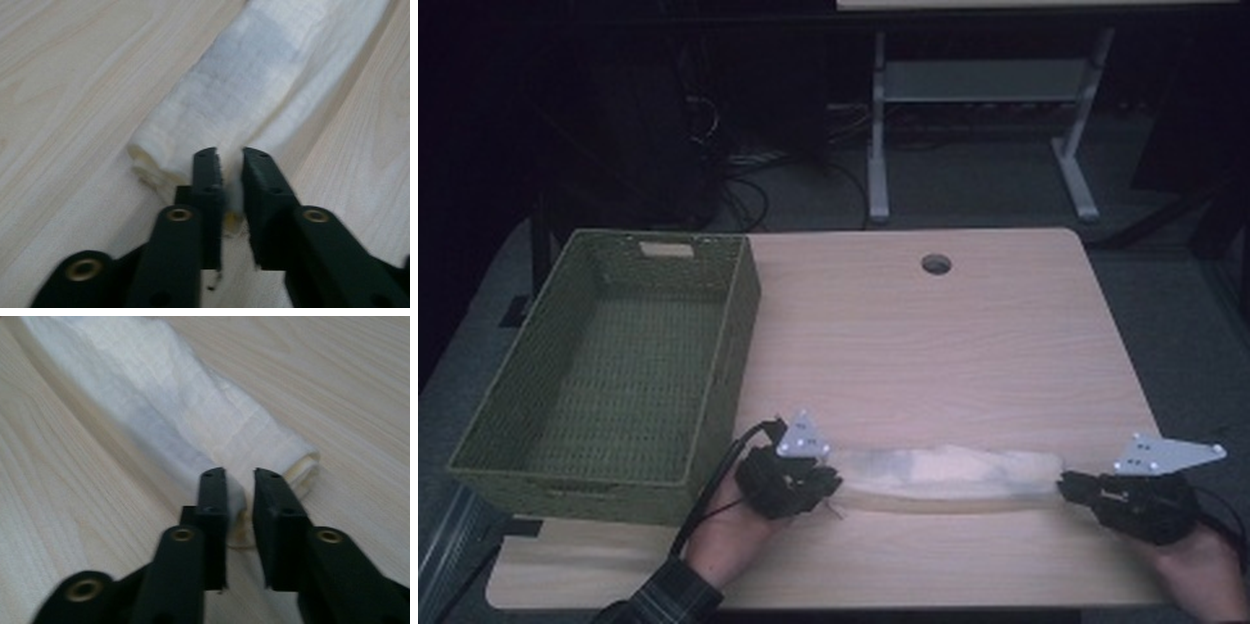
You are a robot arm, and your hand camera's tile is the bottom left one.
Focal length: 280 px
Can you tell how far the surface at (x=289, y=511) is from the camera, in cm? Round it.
That's 7 cm.
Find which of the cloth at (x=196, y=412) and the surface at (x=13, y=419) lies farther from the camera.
The surface at (x=13, y=419) sits farther back.
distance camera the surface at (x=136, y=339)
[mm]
It's about 174 mm away.
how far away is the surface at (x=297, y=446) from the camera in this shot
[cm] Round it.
The camera is 12 cm from the surface at (x=297, y=446).
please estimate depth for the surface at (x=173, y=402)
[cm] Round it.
I'd estimate 14 cm.
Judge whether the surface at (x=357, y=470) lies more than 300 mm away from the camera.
No
